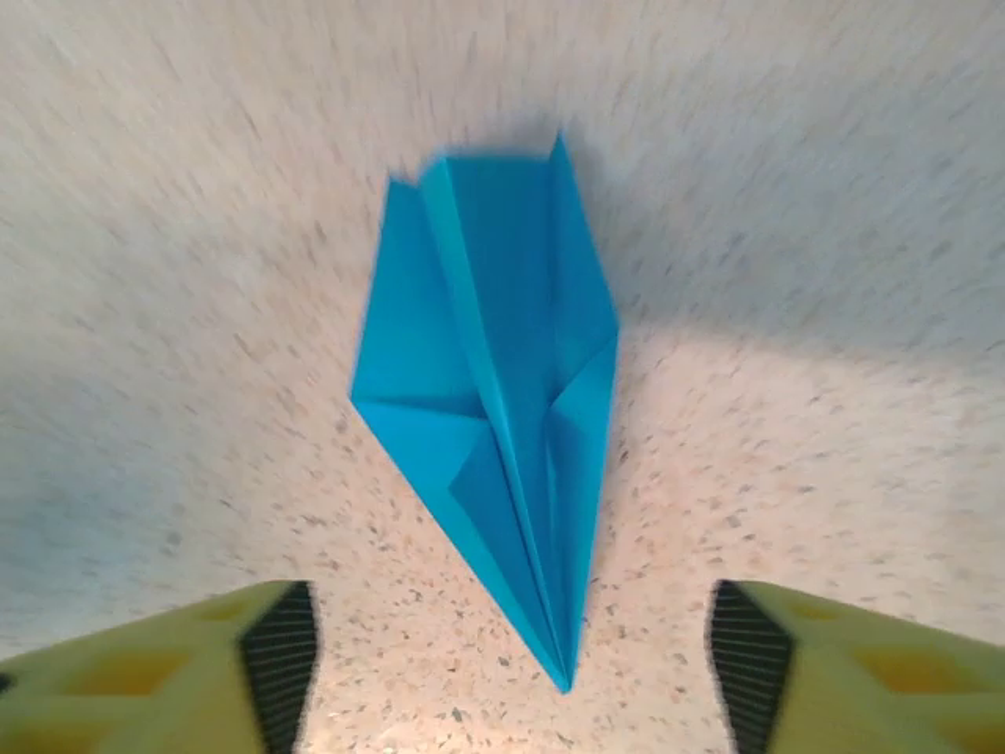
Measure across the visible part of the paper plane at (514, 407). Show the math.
Actual size ≈ 9.1 cm
Opposite edges: (352, 387), (607, 419)
Size in the image = sqrt((607 - 352)^2 + (419 - 387)^2) = 257 px
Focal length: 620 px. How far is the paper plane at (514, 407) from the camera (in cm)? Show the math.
Distance from the camera = focal length * actual size / size in the image = 620 * 9.1 / 257 = 22.0 cm
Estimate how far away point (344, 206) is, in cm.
26.3
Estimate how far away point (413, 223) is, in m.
0.235
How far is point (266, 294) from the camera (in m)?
0.263
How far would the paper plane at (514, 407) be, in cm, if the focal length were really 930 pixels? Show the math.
Distance from the camera = focal length * actual size / size in the image = 930 * 9.1 / 257 = 32.9 cm
